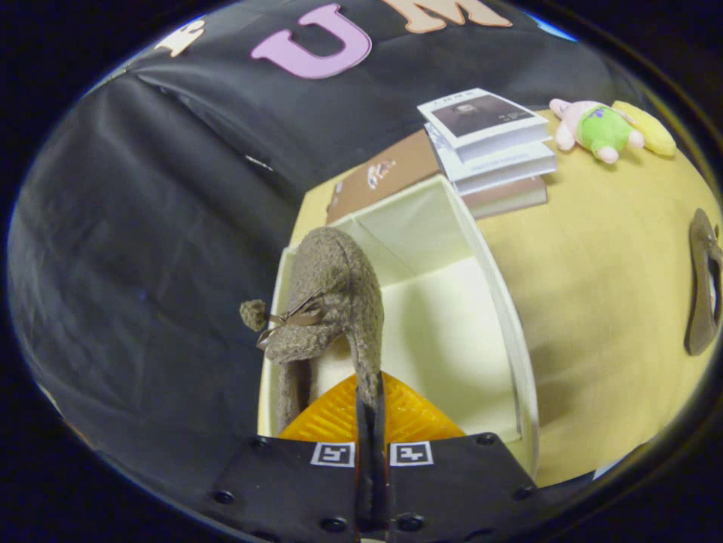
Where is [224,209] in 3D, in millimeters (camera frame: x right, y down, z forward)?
(-447, -235, 697)

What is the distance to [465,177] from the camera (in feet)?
0.990

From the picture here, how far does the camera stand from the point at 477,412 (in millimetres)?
199

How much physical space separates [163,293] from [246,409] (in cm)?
43.3

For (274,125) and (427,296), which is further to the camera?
(274,125)

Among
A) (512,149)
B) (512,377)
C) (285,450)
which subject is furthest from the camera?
(512,149)

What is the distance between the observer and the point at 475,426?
0.624 feet

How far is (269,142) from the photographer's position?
73.4cm

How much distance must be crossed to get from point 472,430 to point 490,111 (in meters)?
0.534

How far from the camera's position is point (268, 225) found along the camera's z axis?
79.5 cm

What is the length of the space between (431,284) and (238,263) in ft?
2.035

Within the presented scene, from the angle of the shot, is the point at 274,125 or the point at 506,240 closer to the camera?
the point at 506,240

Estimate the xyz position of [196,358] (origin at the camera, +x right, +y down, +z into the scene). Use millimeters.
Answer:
(-432, 250, 499)

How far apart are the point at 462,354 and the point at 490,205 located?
0.241 m

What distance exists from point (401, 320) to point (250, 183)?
0.746m

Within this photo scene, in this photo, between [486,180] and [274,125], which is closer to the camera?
[486,180]

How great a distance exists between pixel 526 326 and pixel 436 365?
120 mm

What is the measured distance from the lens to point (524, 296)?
9.96 inches

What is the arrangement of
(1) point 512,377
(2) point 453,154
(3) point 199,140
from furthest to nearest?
(3) point 199,140 > (2) point 453,154 > (1) point 512,377

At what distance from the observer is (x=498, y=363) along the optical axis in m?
0.216

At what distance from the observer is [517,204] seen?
0.988ft

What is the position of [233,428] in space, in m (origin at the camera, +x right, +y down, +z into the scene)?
(-0.371, 0.495, 0.484)

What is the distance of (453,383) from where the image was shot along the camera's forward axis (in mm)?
232
